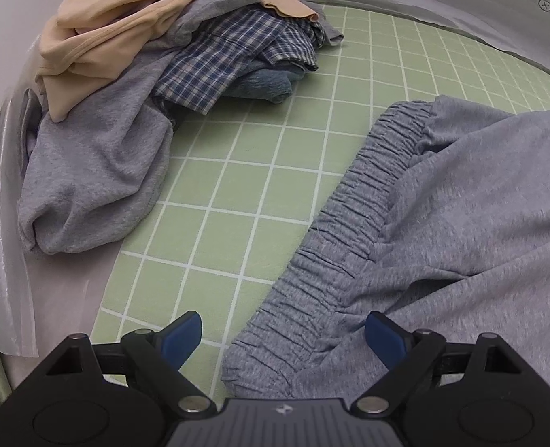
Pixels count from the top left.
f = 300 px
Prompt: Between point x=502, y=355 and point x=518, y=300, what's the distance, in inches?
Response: 4.8

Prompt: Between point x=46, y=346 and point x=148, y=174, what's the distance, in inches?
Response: 6.6

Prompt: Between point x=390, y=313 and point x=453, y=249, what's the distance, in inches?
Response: 2.2

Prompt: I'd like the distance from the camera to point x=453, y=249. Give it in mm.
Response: 161

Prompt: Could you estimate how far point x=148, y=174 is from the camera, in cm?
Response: 22.1

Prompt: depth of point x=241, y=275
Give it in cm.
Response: 19.8

